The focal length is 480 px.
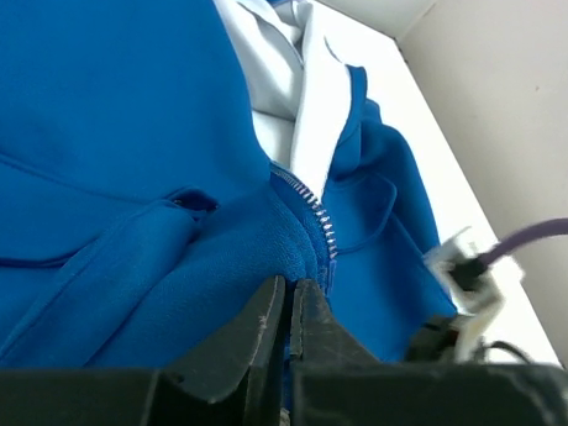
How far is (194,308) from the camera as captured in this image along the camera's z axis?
0.156 metres

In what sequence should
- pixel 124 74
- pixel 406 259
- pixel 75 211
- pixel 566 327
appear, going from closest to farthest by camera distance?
1. pixel 75 211
2. pixel 124 74
3. pixel 406 259
4. pixel 566 327

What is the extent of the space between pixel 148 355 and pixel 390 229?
0.351 metres

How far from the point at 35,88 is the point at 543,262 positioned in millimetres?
737

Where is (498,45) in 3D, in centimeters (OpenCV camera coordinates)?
(36.1, -28.3, 80.4)

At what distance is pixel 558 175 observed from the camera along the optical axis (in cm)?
73.0

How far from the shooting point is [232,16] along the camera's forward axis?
48.7cm

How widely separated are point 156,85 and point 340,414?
0.363 meters

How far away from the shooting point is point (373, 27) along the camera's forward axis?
91.4 cm

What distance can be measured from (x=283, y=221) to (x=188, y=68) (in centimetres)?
26.9

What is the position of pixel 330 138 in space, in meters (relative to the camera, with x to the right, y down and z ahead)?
(0.042, -0.067, 0.439)

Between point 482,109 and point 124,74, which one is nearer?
point 124,74

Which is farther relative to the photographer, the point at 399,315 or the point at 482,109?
the point at 482,109

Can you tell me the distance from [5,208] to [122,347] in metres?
0.138

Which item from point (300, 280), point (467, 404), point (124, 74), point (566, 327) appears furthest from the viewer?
point (566, 327)

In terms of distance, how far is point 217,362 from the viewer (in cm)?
8.1

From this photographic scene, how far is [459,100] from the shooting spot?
85.8 cm

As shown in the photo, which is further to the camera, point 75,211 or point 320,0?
point 320,0

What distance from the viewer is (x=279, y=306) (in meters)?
0.116

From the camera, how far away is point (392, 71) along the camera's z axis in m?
0.789

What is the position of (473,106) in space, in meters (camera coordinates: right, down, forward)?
(0.333, -0.186, 0.837)

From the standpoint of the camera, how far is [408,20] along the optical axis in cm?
92.1

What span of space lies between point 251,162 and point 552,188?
1.868 ft
